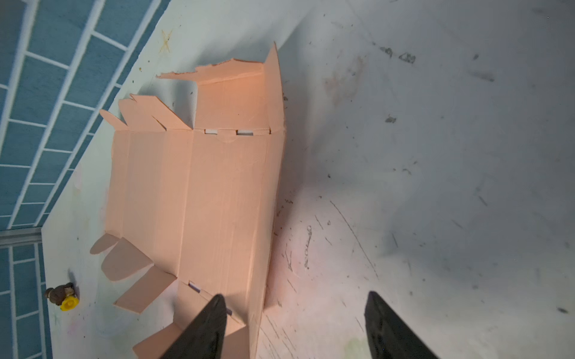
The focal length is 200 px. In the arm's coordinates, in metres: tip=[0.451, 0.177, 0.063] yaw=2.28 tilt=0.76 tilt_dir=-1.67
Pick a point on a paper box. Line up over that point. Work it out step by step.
Paper box: pixel (192, 195)
Where the gripper would land: (330, 272)
Offset right in the image: about -0.146 m
Offset up in the image: about 0.050 m
Image right, in the arm's axes = (cos(yaw), sin(yaw)) = (cos(2.28), sin(2.28)) = (-0.651, 0.759)
Image up, in the arm's axes = (-sin(yaw), cos(yaw)) = (-0.759, -0.651)
Move = offset right * image right + offset up * image up = -0.146 * (-0.651, 0.759) + 0.050 * (-0.759, -0.651) = (0.057, -0.143) m
New position = tip + move = (0.451, 0.177) + (0.057, -0.143) = (0.508, 0.034) m
Length of the move = sqrt(0.057^2 + (-0.143)^2) = 0.154 m
Lined up to begin with (within 0.02 m)? 0.154 >= 0.02, so no
